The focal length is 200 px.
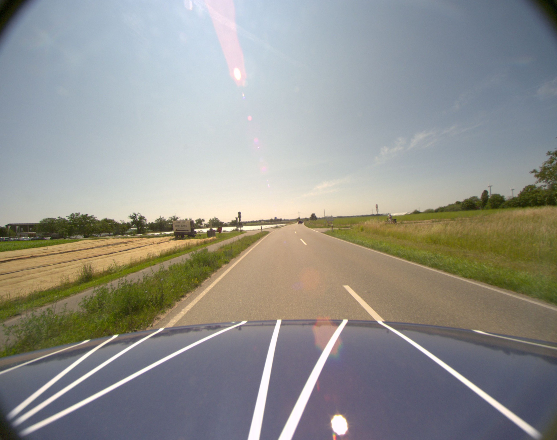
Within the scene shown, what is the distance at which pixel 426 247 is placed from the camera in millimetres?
10686

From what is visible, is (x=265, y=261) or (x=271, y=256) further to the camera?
(x=271, y=256)

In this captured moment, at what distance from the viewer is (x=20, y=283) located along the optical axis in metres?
10.4

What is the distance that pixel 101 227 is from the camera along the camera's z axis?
222ft

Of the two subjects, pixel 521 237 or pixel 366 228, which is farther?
pixel 366 228

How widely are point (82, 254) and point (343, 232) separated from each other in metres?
29.7

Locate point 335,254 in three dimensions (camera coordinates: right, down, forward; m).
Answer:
(2.65, 1.53, 9.32)

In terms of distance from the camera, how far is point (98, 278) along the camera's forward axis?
8.53 meters

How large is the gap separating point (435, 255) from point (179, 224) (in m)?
34.1

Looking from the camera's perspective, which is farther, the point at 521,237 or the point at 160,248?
the point at 160,248

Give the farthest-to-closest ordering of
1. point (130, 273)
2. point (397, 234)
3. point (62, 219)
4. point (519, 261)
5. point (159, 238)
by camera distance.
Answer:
point (62, 219), point (159, 238), point (397, 234), point (130, 273), point (519, 261)

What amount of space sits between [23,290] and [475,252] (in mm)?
19980

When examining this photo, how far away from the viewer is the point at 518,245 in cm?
752

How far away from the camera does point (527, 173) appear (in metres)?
21.8

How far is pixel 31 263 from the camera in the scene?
1685cm

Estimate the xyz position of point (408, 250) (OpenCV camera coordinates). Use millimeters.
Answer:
(6297, 1369, 9570)

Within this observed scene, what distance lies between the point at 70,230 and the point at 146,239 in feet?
162

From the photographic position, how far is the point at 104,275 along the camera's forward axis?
8.93m

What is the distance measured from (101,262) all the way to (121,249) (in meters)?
9.28

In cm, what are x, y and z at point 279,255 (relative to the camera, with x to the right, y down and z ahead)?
(2, 159, 945)

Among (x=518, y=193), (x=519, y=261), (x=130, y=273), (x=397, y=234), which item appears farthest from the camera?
(x=518, y=193)

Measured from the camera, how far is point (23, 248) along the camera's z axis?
3829cm

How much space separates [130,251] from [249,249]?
17654 mm
